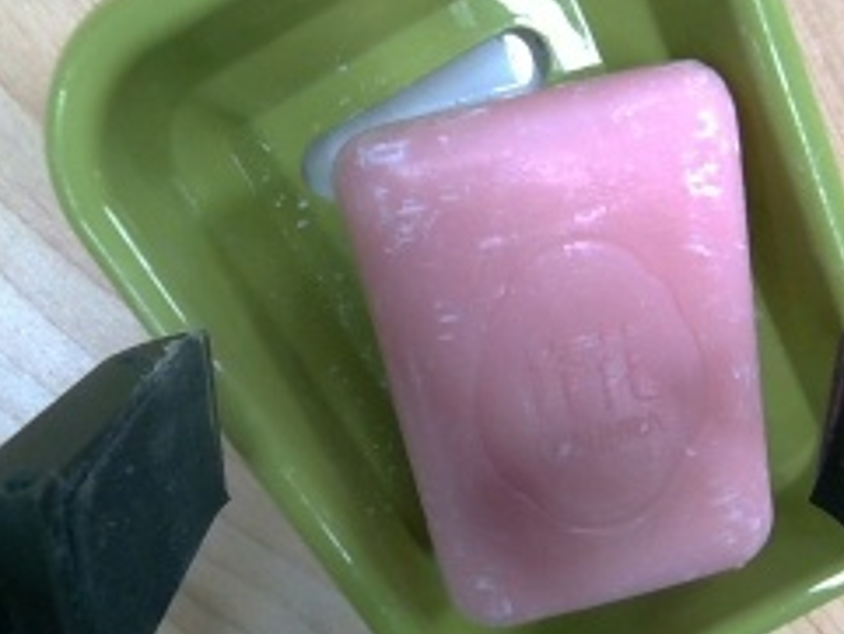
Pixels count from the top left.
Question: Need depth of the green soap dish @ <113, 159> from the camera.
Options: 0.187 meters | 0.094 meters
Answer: 0.094 meters

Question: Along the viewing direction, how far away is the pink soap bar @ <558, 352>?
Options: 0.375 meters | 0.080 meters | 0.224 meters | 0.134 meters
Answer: 0.080 meters

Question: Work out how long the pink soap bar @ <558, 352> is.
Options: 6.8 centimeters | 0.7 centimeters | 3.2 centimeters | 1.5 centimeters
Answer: 6.8 centimeters

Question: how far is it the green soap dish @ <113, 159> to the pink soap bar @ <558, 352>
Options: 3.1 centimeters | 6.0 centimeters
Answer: 6.0 centimeters

